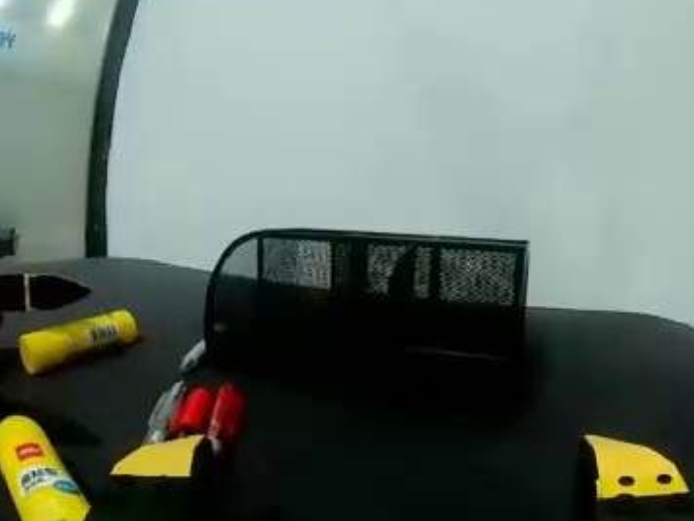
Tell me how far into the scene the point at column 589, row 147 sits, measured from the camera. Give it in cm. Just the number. 46.0
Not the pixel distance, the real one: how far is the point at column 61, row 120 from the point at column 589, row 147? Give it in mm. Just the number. 1138
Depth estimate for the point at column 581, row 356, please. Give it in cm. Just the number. 30.9
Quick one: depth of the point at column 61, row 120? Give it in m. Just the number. 0.825
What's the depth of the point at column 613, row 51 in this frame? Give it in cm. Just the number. 42.5
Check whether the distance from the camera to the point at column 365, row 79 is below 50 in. Yep
